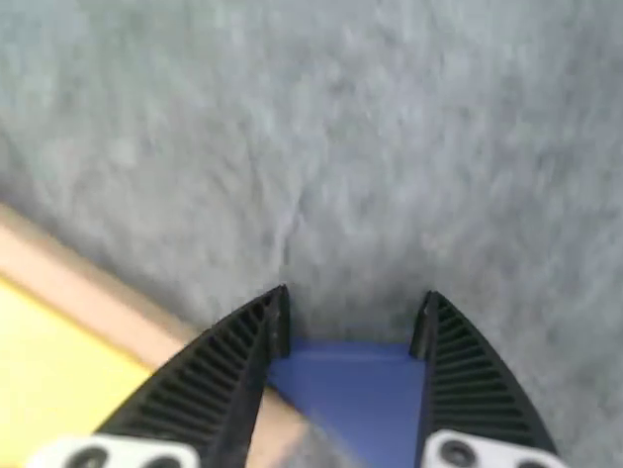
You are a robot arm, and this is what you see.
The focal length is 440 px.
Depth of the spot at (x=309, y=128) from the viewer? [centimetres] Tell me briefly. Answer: The camera is separated from the spot at (x=309, y=128) by 10.6 centimetres.
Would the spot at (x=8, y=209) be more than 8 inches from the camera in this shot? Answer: no
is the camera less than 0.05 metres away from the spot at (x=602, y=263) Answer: no
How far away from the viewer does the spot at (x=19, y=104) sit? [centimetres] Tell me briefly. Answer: Measured from the camera, the spot at (x=19, y=104) is 10.2 centimetres away.
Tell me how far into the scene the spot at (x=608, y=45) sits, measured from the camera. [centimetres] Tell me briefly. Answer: Seen from the camera, the spot at (x=608, y=45) lies at a depth of 10.5 centimetres.
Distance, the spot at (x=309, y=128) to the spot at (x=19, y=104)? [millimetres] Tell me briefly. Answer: From the spot at (x=309, y=128) to the spot at (x=19, y=104) it is 66 millimetres.
